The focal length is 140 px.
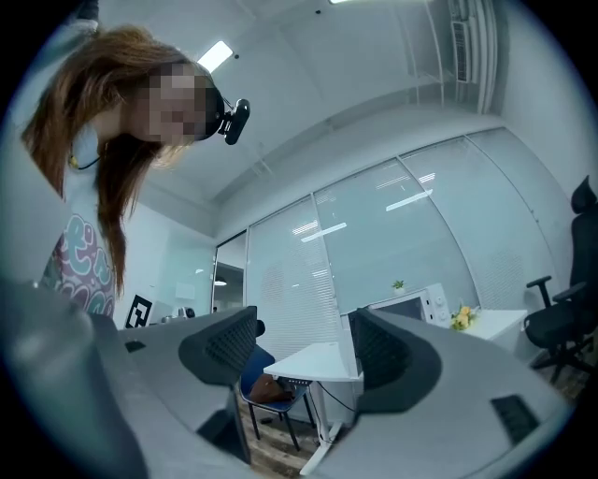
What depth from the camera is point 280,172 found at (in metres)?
2.189

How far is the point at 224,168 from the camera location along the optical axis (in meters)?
2.185

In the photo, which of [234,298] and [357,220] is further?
[234,298]

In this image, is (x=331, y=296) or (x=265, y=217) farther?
(x=265, y=217)

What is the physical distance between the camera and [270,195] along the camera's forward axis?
2.069 metres

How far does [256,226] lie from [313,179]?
1036mm

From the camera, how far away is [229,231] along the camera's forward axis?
2.295 metres

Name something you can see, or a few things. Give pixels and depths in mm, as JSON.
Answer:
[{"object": "blue chair", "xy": [258, 363], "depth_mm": 907}]

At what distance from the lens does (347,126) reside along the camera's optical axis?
186.6cm

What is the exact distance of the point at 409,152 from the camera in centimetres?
120.6

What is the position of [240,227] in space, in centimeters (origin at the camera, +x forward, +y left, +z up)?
(214.9, 96.3, 17.8)

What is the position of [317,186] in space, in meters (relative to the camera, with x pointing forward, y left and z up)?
(1.666, -0.202, 0.643)

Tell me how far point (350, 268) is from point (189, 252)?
2358 mm

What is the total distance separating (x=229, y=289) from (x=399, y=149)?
10.362ft

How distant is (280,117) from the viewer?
1618 millimetres

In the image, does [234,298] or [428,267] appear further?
[234,298]

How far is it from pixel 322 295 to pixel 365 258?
1.569 feet

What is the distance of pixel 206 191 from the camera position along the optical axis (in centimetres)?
250.2
